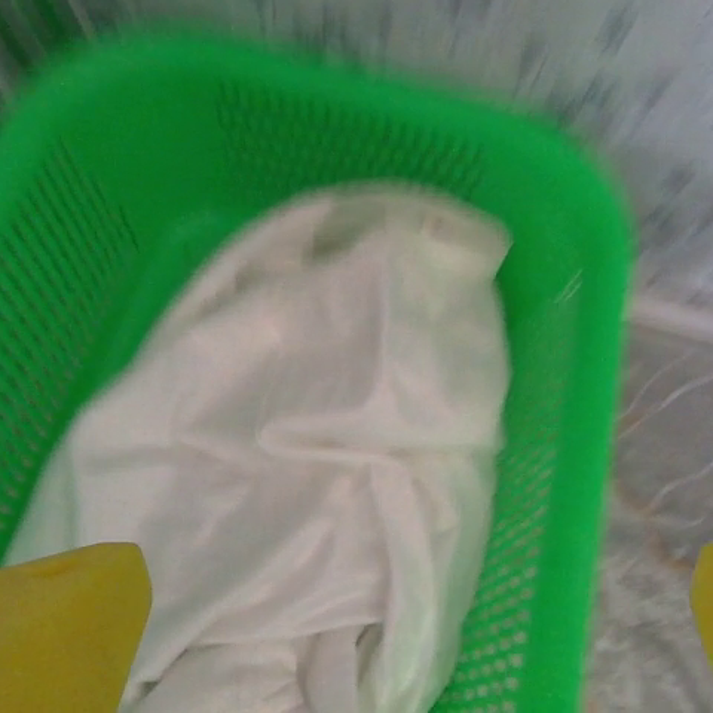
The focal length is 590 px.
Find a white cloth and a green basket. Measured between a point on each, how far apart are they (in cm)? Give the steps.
White cloth: pixel (293, 446), depth ≈ 21.7 cm
Green basket: pixel (152, 144), depth ≈ 28.7 cm
Offset in the image plane ≈ 16.2 cm
Depth offset = 28.7 - 21.7 = 7.0 cm
Distance = √(offset in the image plane² + depth offset²) = √(16.2² + 7.0²) = 17.6 cm
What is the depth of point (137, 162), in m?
0.29
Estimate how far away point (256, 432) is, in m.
0.22
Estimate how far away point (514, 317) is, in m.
0.29
